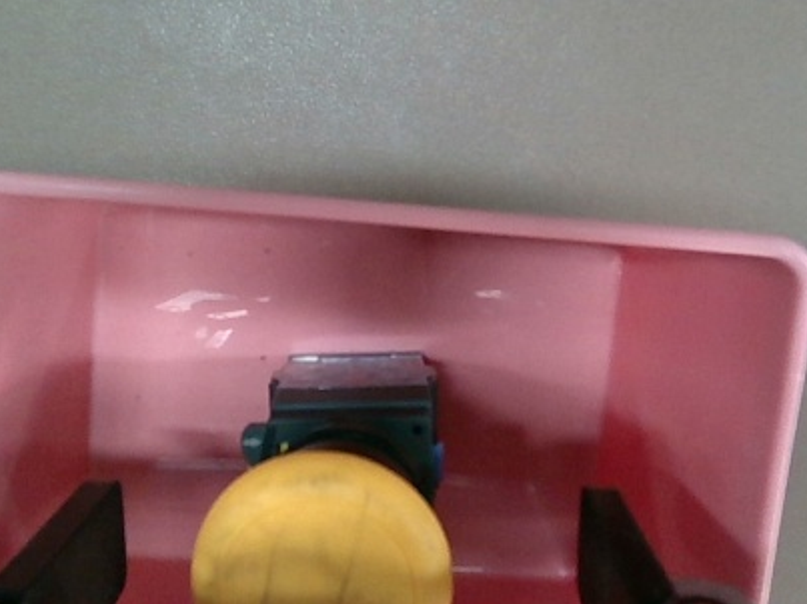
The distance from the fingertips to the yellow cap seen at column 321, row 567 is 5 centimetres.
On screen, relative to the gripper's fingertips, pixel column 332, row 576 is lower.
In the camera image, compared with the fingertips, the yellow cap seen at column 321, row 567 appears lower.
